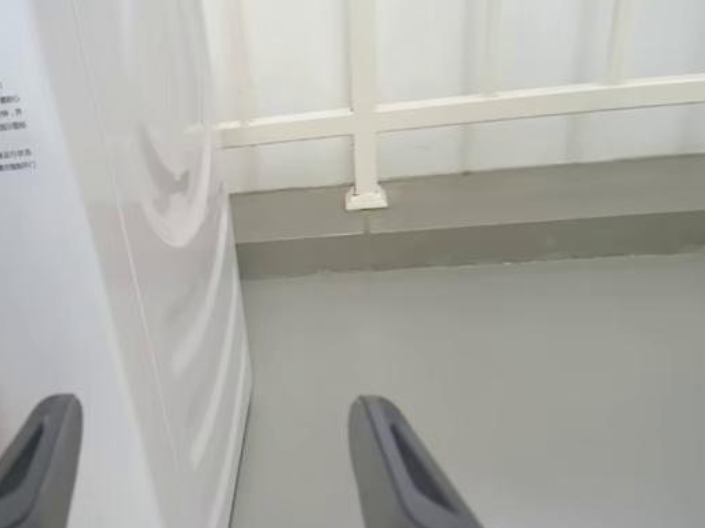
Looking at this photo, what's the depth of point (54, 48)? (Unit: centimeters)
33.0 cm or so.
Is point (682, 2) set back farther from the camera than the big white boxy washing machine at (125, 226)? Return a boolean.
True
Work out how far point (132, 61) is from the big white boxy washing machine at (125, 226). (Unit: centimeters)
Around 12.1 cm.
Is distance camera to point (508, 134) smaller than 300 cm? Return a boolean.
True
